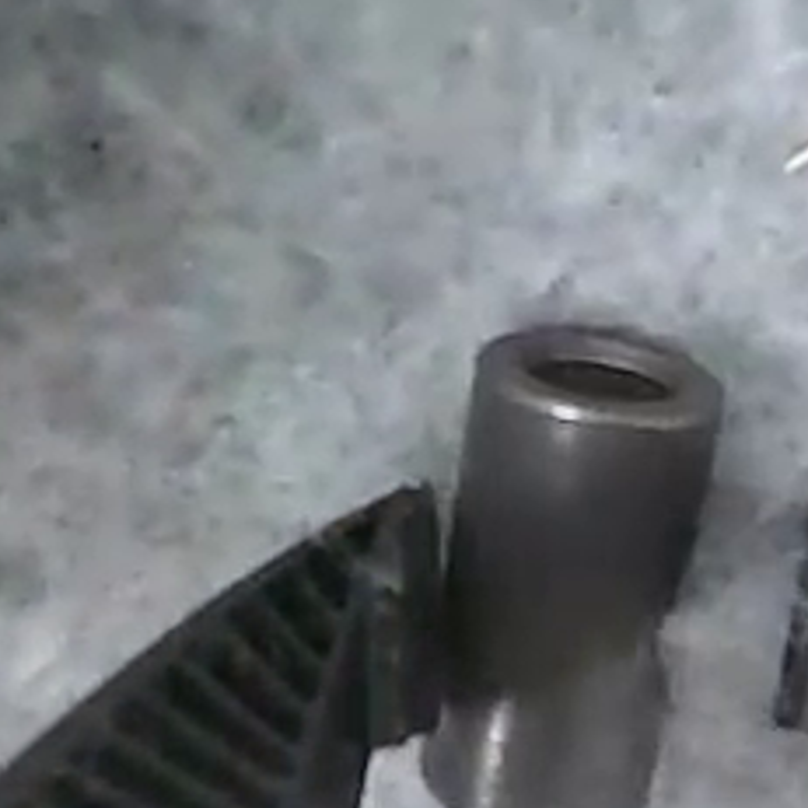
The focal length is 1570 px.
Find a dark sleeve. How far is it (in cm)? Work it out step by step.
Pixel: (571, 484)
Edges: (446, 561), (673, 606)
Apparent size = sqrt((673 - 446)^2 + (606 - 561)^2) = 231 px
Actual size: about 1.7 cm
Depth = focal length * actual size / apparent size = 1570 * 1.7 / 231 = 11.6 cm
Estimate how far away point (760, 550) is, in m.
0.130
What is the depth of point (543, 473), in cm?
11.0
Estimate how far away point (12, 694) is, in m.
0.137
